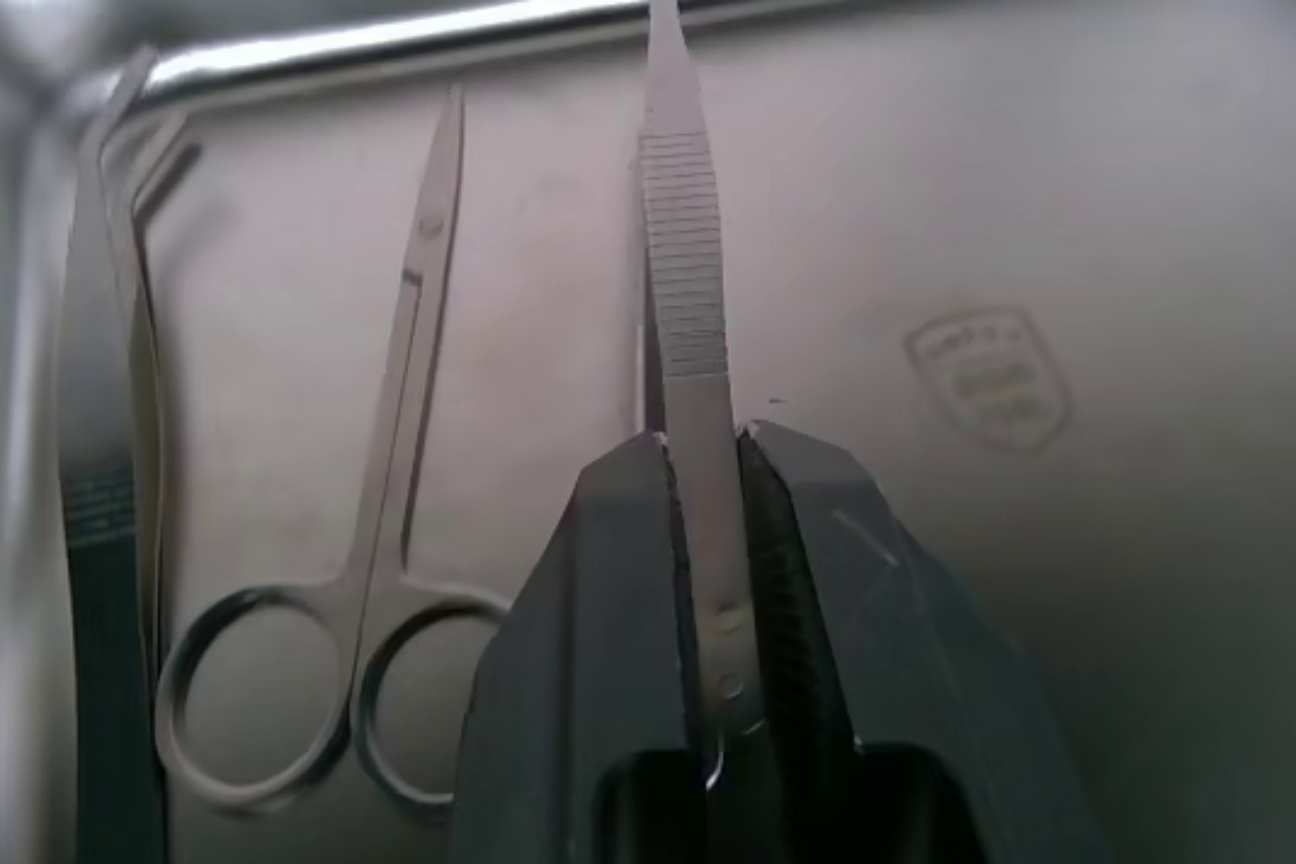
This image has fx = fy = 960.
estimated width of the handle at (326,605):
22 mm
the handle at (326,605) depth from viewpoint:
117 mm
